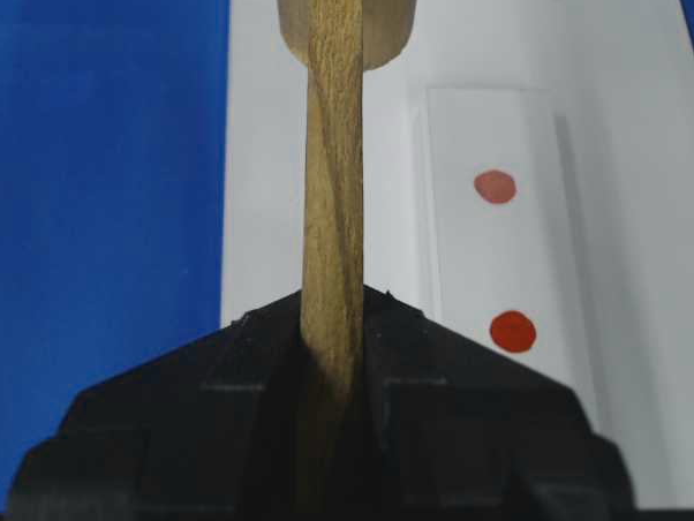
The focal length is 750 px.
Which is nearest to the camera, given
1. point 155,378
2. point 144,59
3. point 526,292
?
point 155,378

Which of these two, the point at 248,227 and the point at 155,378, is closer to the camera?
the point at 155,378

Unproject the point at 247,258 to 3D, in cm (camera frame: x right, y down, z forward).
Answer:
(-4.0, -0.1, 30.3)

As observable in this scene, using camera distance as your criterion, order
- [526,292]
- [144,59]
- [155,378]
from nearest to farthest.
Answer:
[155,378], [526,292], [144,59]

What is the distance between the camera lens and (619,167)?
0.330 m

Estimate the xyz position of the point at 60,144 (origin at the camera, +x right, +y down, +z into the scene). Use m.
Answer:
(-0.124, -0.050, 0.323)

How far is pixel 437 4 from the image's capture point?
35.9 cm

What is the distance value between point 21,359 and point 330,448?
208 millimetres

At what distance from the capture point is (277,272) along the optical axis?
0.302 m

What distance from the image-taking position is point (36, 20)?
0.349 m

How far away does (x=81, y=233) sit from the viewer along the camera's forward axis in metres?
0.308

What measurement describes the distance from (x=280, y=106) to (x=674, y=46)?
0.190m

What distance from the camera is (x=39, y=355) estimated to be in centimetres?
28.8

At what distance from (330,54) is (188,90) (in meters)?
0.222

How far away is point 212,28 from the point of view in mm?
351

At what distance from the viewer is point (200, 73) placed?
0.341 metres

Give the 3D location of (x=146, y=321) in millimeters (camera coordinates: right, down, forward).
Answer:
(-79, 24, 295)

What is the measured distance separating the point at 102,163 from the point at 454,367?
0.261 m

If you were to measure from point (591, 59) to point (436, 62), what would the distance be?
0.241ft

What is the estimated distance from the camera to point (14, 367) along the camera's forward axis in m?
0.285

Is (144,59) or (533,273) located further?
(144,59)

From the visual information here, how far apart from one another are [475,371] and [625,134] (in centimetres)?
27.6

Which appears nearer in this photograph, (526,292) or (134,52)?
(526,292)
